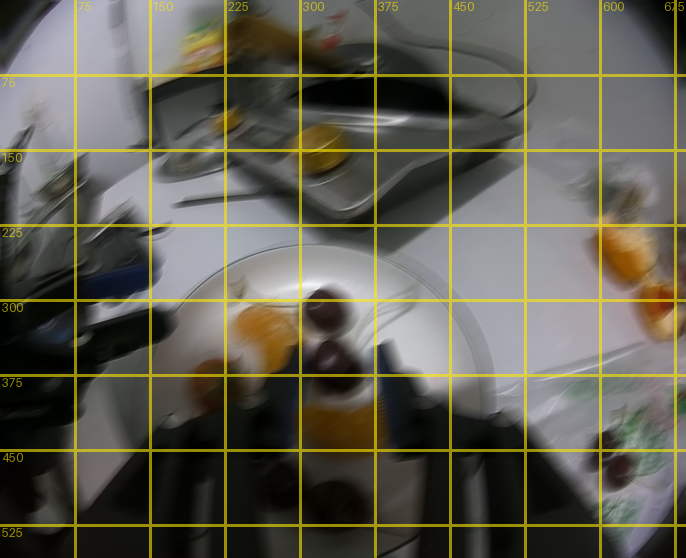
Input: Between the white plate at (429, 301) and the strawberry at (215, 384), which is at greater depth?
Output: The white plate
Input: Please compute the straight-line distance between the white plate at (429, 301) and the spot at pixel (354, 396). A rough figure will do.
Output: 3 inches
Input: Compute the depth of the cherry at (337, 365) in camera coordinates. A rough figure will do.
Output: 5 inches
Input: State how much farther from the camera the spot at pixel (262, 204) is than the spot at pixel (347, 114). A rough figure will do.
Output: 2 inches
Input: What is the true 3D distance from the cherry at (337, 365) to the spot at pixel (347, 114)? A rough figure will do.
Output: 9 inches
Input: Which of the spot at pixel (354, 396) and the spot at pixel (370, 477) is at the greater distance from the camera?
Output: The spot at pixel (354, 396)
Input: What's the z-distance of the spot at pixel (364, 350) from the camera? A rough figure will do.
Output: 6 inches
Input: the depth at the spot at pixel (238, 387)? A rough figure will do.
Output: 5 inches
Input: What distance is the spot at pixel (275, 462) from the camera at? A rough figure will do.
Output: 4 inches
